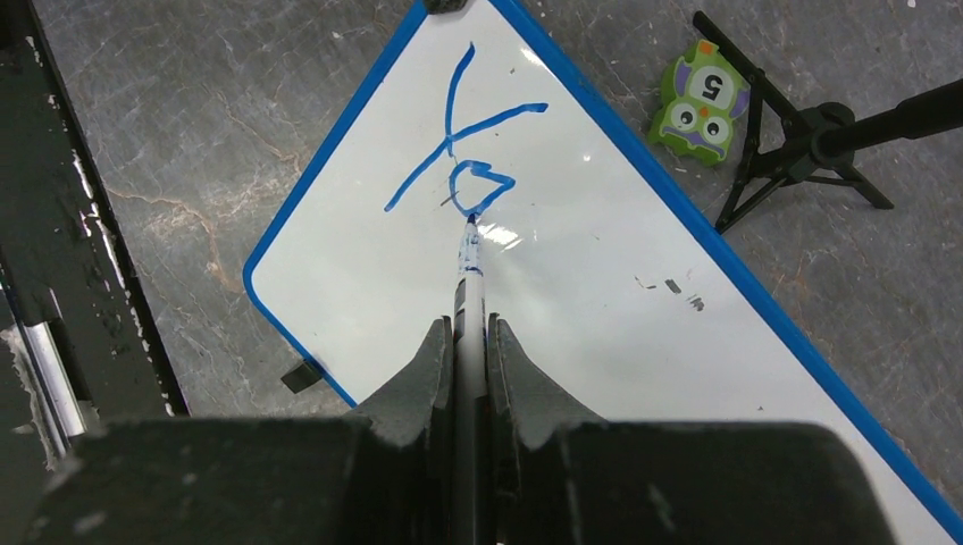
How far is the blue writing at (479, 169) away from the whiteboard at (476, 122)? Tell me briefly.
It's about 17 millimetres.
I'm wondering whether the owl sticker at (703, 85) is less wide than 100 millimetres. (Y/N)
Y
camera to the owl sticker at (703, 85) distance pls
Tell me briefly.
310 millimetres, roughly.
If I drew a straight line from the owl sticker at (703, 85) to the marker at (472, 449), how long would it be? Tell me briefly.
Around 302 millimetres.
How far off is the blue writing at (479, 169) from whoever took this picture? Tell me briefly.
Looks like 181 millimetres.
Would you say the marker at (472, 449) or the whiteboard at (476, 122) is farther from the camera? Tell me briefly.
The whiteboard sits farther back.
